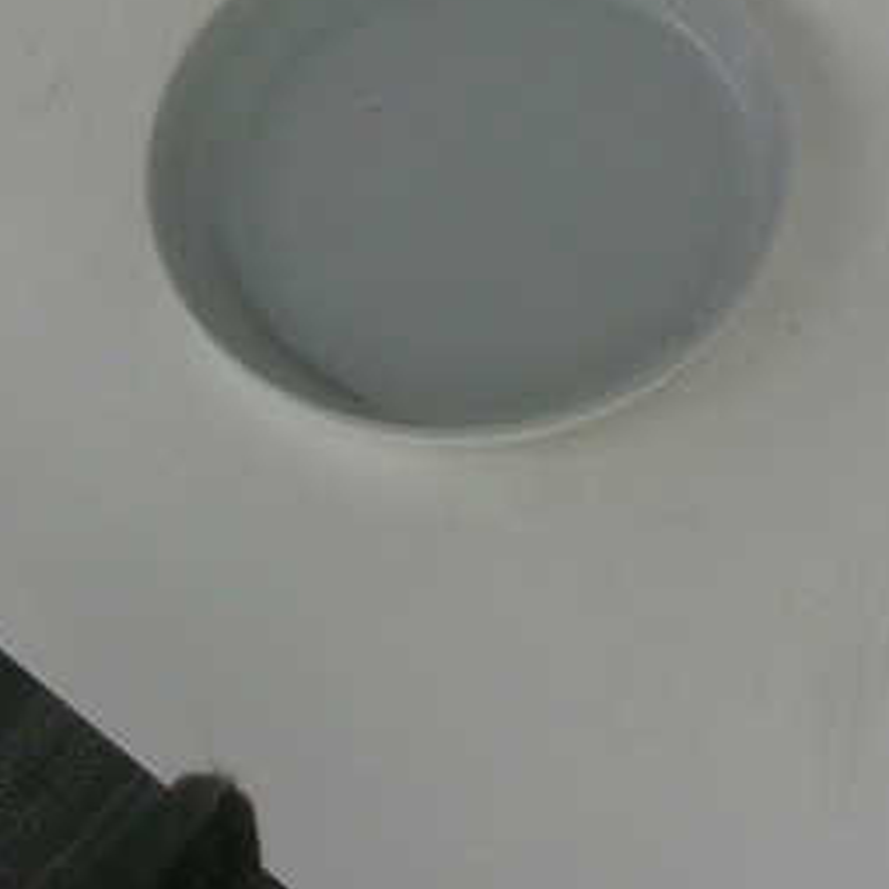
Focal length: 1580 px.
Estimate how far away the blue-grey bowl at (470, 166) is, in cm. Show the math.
True size ~ 18.2 cm
Edges: (148, 166), (789, 166)
Size in pixels = 789 - 148 = 641 px
Depth = focal length * true size / size in pixels = 1580 * 18.2 / 641 = 44.9 cm
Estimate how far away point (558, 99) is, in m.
0.471
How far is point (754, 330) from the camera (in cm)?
43.8
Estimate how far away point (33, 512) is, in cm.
43.5
